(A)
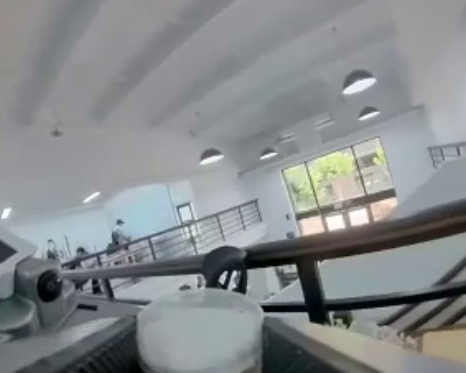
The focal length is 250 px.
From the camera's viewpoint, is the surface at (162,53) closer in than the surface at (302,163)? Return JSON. {"estimate": true}
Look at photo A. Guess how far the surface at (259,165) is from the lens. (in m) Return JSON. {"estimate_m": 6.43}
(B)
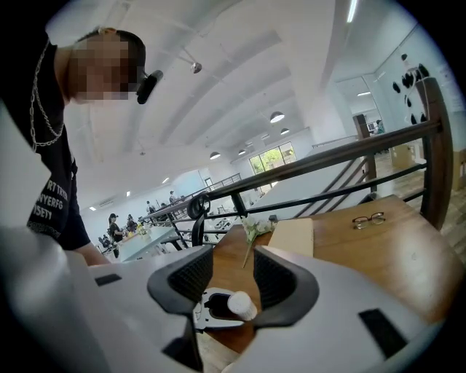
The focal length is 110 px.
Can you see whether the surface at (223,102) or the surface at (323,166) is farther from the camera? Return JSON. {"estimate": "surface at (223,102)"}
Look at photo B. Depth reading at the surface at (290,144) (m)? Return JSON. {"estimate_m": 5.18}
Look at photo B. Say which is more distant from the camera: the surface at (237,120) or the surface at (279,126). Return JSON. {"estimate": "surface at (279,126)"}
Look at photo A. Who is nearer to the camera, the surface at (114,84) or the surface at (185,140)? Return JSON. {"estimate": "surface at (114,84)"}
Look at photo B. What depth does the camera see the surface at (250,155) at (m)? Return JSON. {"estimate_m": 5.84}
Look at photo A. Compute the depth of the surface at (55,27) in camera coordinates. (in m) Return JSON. {"estimate_m": 2.10}
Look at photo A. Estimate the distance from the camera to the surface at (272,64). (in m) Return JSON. {"estimate_m": 4.45}
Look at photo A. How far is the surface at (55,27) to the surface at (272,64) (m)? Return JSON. {"estimate_m": 3.61}
